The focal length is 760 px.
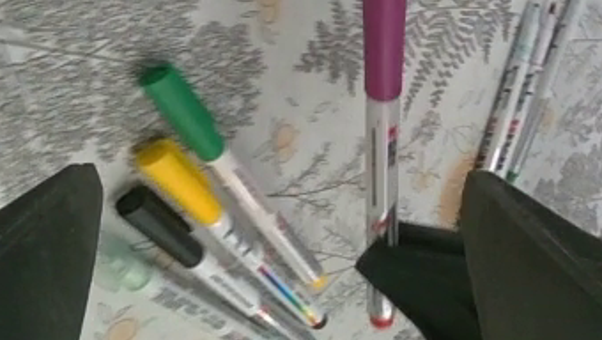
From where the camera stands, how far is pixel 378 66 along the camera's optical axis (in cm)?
21.2

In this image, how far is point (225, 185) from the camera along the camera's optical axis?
0.28 meters

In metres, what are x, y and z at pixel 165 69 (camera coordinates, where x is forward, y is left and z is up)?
(0.242, 0.043, 0.032)

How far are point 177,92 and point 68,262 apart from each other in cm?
12.3

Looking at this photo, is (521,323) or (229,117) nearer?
(521,323)

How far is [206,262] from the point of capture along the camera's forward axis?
0.29 meters

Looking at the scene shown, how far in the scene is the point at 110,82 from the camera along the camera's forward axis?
0.777 ft

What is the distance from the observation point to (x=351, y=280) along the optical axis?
1.228 ft

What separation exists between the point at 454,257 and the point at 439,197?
0.17 m

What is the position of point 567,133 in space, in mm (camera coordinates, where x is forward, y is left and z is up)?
(495, -173, 24)

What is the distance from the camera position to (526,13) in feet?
1.32

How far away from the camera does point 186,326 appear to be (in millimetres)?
302

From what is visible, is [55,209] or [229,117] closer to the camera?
[55,209]

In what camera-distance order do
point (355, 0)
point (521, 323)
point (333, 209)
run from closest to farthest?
point (521, 323), point (355, 0), point (333, 209)

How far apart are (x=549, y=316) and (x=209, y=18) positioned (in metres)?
0.18

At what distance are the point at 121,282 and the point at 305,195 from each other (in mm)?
91

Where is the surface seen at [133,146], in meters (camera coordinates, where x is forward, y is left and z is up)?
(0.253, 0.056, 0.008)

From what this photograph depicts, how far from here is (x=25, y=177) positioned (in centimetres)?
22.9

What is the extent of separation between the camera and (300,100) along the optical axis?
0.992ft

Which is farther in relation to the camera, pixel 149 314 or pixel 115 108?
pixel 149 314

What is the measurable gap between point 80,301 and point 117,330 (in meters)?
0.15

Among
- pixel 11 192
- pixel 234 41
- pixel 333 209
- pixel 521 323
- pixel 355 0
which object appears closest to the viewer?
pixel 521 323

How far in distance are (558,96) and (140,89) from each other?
0.31 m
